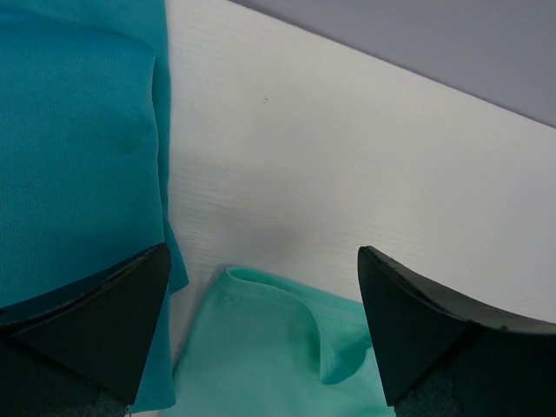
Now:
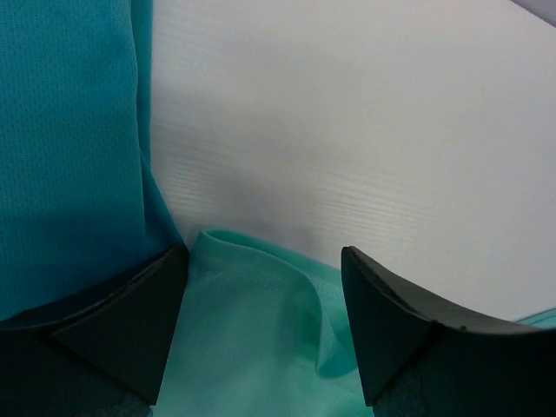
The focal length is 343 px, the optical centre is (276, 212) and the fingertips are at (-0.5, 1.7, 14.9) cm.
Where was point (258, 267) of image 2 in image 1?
[267, 298]
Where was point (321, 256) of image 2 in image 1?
[322, 286]
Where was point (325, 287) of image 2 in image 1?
[326, 310]
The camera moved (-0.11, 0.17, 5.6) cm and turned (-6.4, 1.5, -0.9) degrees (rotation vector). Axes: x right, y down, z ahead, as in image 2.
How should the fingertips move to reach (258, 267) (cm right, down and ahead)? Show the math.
In image 1: (267, 298)
Lens distortion: small
Without the rotation = (267, 298) rotated by (6.4, -1.5, 0.9) degrees = (257, 258)
Shift in y = 258 - 267 = -9 px, too small to triangulate
Estimated depth ≈ 16.2 cm
Right of the camera = (x - centre x) · depth / focal length = (258 - 276) · 16.2 / 343 = -0.9 cm
Down from the camera = (y - centre y) · depth / focal length = (267 - 212) · 16.2 / 343 = 2.6 cm
From the fingertips = (right, down, depth) - fingertips = (-0.9, 2.6, 16.2) - (-0.5, 1.7, 14.9) = (-0.4, 0.9, 1.3) cm
If I closed now, would that point be between the fingertips? maybe
